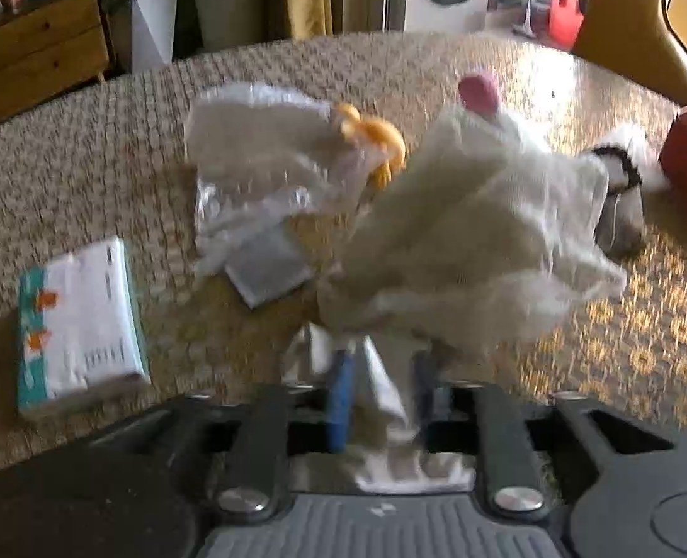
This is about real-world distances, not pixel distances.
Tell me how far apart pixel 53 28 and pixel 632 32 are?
162.0 centimetres

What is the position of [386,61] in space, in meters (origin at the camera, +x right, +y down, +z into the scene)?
(0.050, -0.269, 0.537)

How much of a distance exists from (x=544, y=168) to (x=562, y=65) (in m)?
0.432

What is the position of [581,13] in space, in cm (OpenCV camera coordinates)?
(118.4, -133.1, 187.2)

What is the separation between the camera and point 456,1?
1.773 meters

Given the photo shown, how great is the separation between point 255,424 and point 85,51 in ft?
5.533

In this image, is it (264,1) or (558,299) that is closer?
(558,299)

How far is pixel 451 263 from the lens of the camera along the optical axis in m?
0.242

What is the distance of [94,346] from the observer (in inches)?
9.46

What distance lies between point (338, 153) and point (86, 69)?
1.461m

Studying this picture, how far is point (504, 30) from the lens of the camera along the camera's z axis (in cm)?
209.8

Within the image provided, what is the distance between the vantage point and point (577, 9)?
1873mm

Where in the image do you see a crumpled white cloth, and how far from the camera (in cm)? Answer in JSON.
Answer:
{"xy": [377, 378], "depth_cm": 20.8}

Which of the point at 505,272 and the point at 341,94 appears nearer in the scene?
the point at 505,272

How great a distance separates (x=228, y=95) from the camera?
1.274ft

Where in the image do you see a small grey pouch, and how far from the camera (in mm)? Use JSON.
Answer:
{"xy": [623, 224], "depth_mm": 298}

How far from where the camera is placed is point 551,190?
244 mm

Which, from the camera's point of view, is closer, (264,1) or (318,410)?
(318,410)

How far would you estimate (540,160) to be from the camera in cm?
24.6

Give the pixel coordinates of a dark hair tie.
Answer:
(619, 154)

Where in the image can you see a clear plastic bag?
[261,170]

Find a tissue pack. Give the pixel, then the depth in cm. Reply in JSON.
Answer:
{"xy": [81, 328], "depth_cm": 24.7}
